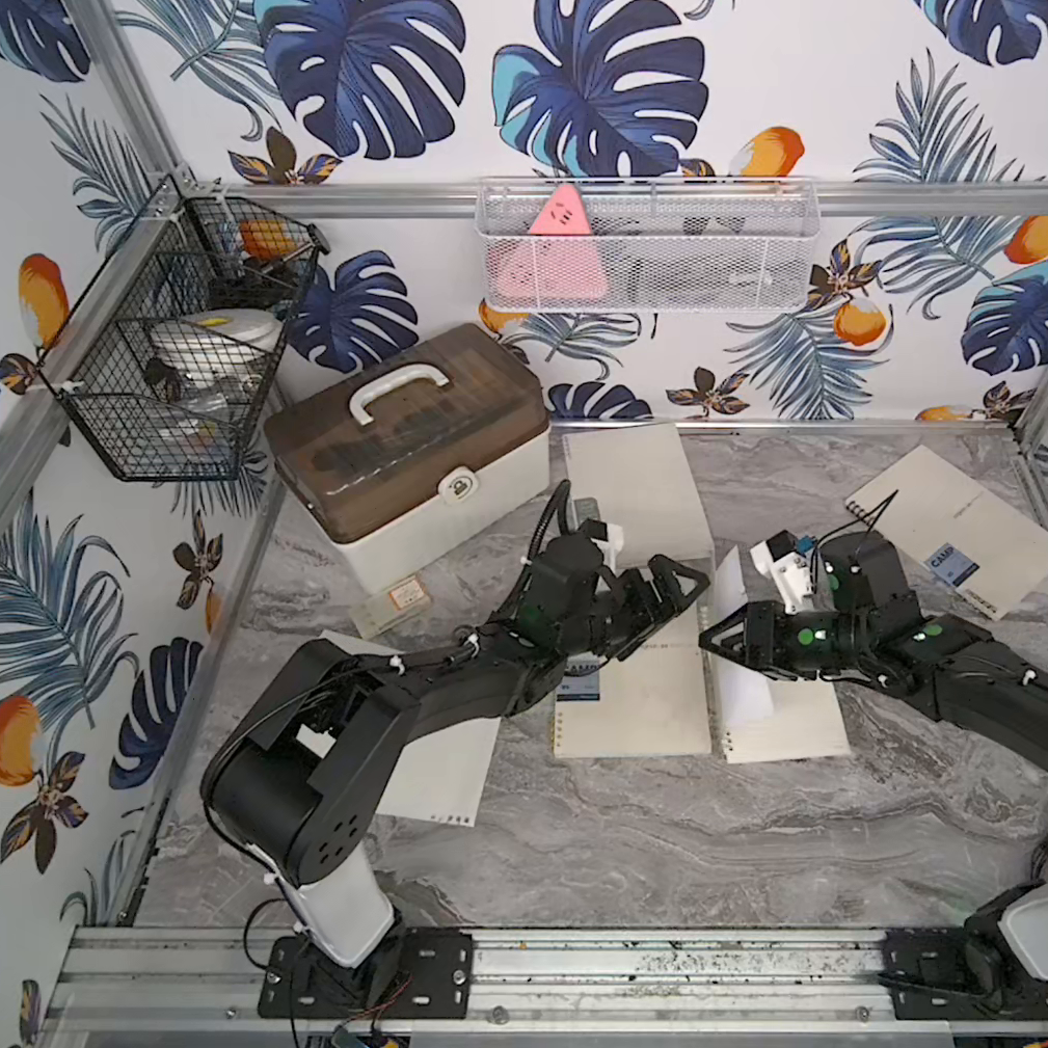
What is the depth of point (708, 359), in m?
1.185
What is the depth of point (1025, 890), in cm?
68.0
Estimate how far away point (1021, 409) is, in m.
1.250
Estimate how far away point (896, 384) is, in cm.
122.0
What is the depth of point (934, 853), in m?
0.838
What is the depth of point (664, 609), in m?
0.800
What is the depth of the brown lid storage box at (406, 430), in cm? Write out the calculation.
Edges: (375, 368), (437, 492)
Actual size ≈ 18.4 cm
Size in the image = √((437 − 375)² + (492 − 368)²) = 139 px
Focal length ≈ 780 px
Distance from the camera = focal length × actual size / size in the image = 780 × 18.4 / 139 = 103.3 cm
